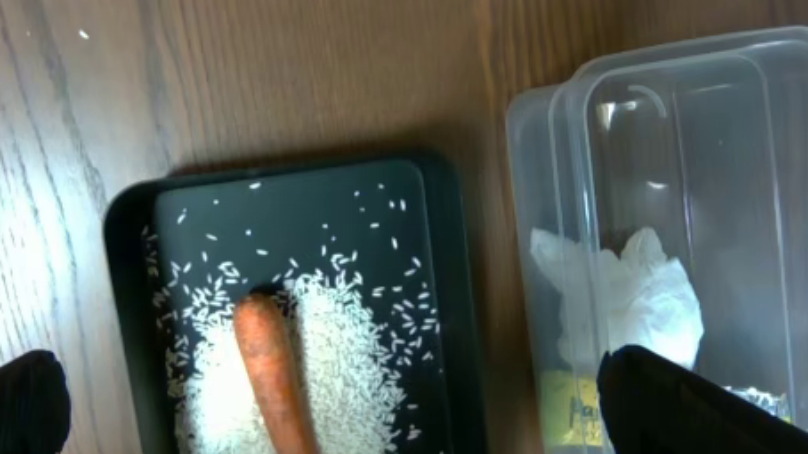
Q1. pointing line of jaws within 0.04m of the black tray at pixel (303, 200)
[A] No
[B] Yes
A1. A

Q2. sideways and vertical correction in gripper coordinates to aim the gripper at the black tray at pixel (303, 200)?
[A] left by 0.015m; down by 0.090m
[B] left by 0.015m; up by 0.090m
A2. A

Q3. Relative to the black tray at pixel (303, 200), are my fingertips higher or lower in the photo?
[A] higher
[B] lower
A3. B

